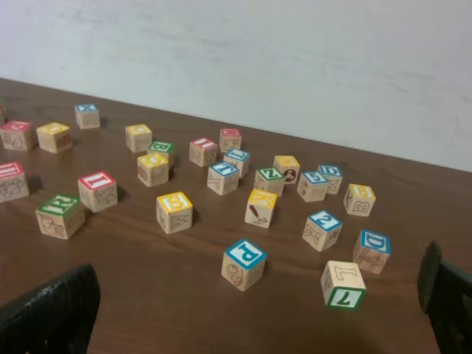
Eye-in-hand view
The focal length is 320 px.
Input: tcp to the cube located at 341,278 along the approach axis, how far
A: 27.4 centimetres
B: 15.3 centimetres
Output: B
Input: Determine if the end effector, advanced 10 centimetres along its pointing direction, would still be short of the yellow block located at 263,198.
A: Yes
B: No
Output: A
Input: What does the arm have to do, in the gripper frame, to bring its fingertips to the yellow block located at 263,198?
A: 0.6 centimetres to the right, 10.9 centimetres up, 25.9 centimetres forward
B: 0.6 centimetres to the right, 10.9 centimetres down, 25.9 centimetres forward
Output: B
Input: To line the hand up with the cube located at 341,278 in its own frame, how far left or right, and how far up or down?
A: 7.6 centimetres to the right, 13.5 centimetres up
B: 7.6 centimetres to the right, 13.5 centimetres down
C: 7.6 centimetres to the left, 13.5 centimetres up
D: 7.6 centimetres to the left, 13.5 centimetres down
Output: B
